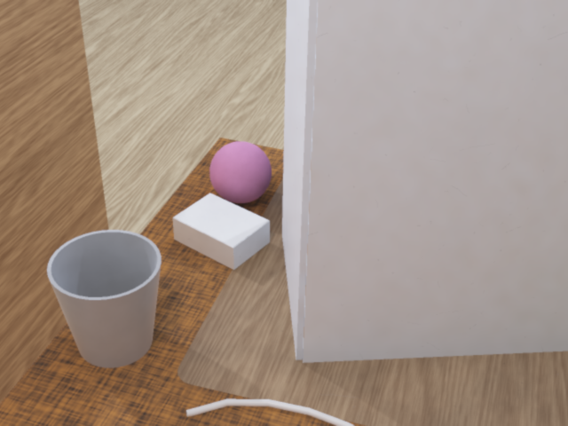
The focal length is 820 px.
Input: how far away is the ball seen at <240, 172> from the camera in this shot
Output: ~33.8 inches
Input: how far away is the cup seen at <104, 274> from the camera in this shot
Output: ~28.6 inches
Input: how far away is the surface at <114, 96> from the camera in this shot
Output: ~113.4 inches
Input: how far away is the box seen at <221, 231> from the camera in this shot
Output: ~32.0 inches
